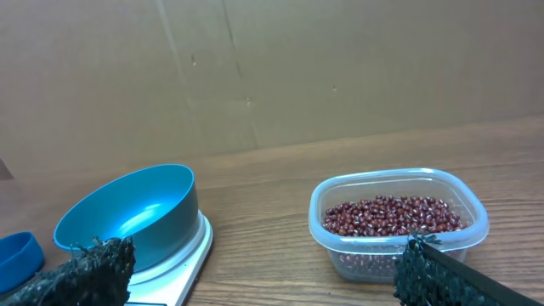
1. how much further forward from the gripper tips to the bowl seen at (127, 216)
0.256 meters
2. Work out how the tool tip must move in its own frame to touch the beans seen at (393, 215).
Right 0.133 meters, down 0.116 meters and forward 0.173 meters
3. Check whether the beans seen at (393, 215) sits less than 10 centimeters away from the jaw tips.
No
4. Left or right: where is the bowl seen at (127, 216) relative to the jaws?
Left
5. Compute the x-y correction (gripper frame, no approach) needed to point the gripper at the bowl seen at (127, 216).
Left 0.212 meters and down 0.184 meters
